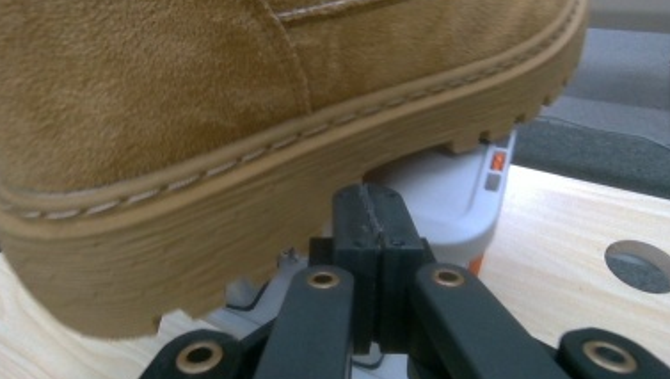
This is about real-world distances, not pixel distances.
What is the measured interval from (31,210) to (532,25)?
0.176m

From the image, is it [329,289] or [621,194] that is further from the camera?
[621,194]

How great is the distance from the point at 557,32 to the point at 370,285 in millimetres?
134

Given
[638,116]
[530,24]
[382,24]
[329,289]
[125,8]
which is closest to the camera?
[329,289]

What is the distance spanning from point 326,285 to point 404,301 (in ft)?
0.060

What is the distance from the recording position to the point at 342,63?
0.119 meters

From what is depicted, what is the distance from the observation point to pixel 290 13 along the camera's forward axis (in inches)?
4.13

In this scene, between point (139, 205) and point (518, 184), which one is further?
point (518, 184)

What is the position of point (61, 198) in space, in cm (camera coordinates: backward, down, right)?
(-10.4, 0.2, -7.5)

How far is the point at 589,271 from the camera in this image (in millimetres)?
308

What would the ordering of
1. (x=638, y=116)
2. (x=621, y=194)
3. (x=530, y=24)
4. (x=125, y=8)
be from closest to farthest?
(x=125, y=8)
(x=530, y=24)
(x=621, y=194)
(x=638, y=116)

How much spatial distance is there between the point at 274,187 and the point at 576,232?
314mm

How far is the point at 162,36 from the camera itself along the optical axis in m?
0.096

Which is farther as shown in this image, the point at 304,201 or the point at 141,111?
the point at 304,201

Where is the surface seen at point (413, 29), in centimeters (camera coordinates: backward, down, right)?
(-12.5, -5.1, 2.5)

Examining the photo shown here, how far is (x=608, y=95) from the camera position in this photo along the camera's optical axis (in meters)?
1.553

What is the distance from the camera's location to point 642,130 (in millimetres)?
1387

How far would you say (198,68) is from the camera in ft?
0.334

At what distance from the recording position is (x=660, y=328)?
10.58 inches

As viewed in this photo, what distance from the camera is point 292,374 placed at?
4.8 centimetres

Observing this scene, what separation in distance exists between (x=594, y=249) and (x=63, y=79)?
37.2cm

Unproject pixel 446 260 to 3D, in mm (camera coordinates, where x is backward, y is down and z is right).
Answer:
(-132, 24, 38)

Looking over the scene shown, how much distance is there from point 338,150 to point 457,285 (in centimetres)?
7.0
